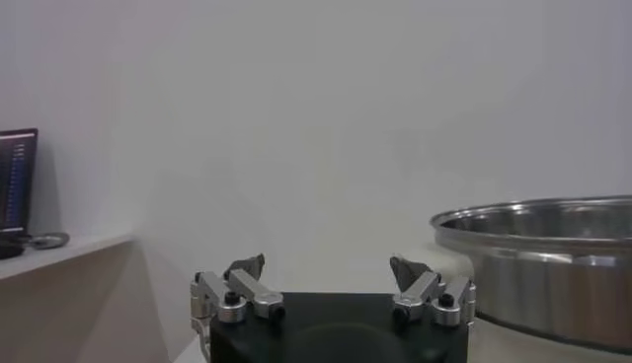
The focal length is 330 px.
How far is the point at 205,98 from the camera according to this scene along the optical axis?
699 millimetres

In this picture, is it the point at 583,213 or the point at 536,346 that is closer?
the point at 536,346

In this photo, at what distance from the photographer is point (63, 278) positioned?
0.73 metres

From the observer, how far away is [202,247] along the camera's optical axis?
71.5 cm

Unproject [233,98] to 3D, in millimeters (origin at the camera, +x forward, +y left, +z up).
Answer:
(697, 181, 182)

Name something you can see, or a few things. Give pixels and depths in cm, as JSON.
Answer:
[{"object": "lit monitor", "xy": [17, 178], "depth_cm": 68.2}]

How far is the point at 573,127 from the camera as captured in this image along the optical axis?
0.65 meters

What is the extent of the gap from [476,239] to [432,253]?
57 mm

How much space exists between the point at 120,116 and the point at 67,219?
26.3cm

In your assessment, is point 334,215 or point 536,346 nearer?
point 536,346

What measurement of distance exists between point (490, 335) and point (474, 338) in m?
0.02

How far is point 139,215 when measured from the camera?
0.72 metres

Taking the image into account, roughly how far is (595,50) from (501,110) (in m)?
0.21

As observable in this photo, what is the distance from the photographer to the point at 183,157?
707 mm

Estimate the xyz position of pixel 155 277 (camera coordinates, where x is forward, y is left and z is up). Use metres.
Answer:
(0.724, 0.364, -0.213)

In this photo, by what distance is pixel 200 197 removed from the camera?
2.328ft

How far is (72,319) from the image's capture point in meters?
0.74

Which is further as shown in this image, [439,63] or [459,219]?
[439,63]
